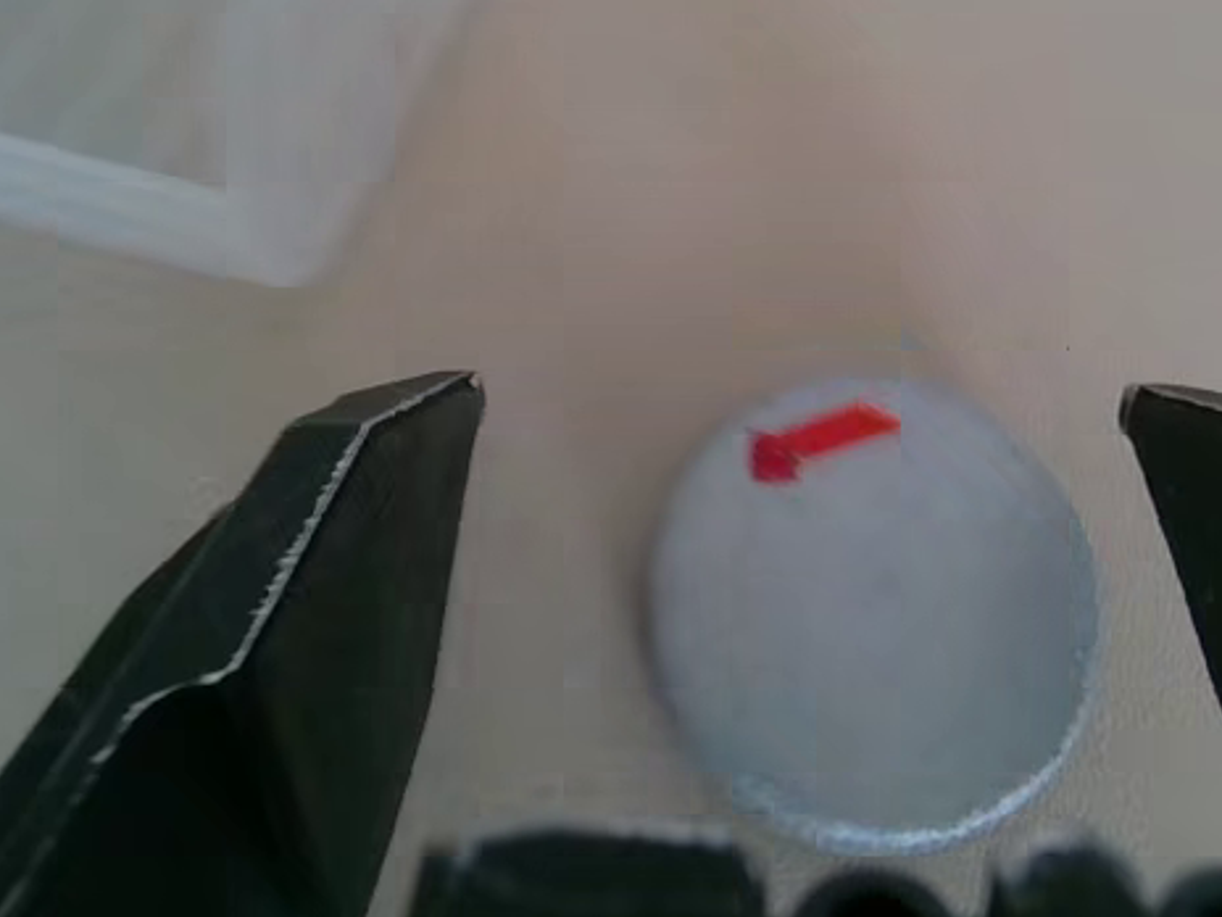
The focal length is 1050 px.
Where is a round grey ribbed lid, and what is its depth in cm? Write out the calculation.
Location: (875, 612)
Edges: (874, 380), (874, 849)
Size in pixels = 849 - 380 = 469 px
Actual size ≈ 5.6 cm
Distance = focal length · actual size / size in pixels = 1050 · 5.6 / 469 = 12.5 cm
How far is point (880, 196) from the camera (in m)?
0.162
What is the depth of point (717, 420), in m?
0.137
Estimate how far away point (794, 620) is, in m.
0.117
